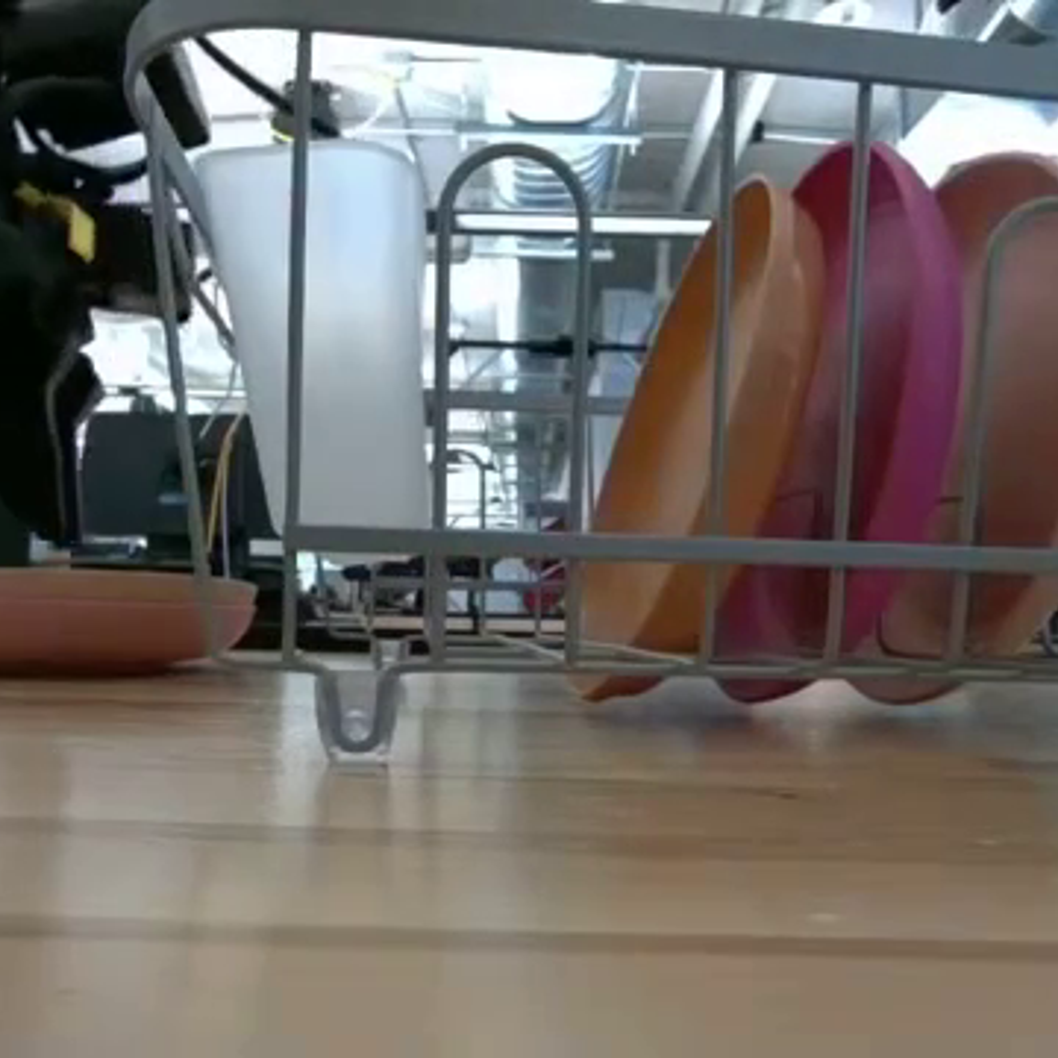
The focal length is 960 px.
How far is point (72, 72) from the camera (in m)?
0.38
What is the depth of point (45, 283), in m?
0.33
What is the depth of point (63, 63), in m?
0.37
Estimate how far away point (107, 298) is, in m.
0.41
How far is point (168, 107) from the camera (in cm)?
39.5
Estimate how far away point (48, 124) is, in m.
0.40
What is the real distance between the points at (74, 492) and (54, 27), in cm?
18.2
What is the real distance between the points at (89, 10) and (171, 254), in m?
0.10
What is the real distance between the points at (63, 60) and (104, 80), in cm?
1.6
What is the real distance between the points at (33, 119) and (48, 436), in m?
0.14
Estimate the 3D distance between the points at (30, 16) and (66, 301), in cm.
10.8
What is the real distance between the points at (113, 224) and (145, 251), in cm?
1.6
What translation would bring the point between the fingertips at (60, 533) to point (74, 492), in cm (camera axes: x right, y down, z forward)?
-0.4, -1.7, 2.1
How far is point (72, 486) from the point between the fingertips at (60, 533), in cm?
3.0
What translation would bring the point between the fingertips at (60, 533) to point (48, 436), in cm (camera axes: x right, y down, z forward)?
0.8, -3.7, -2.6
